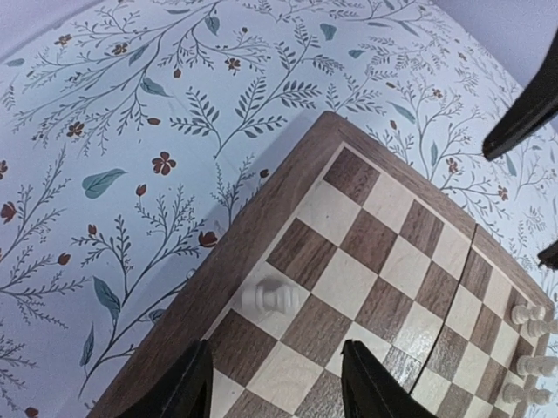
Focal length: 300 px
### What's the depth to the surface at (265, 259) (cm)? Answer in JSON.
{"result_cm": 15.6}

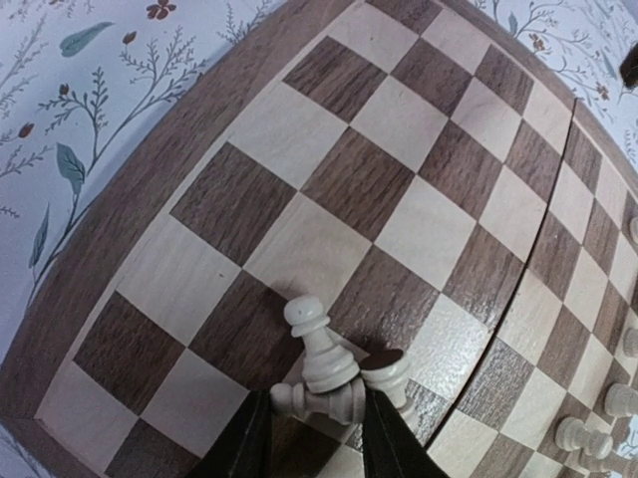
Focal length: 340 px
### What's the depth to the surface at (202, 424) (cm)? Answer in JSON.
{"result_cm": 9.2}

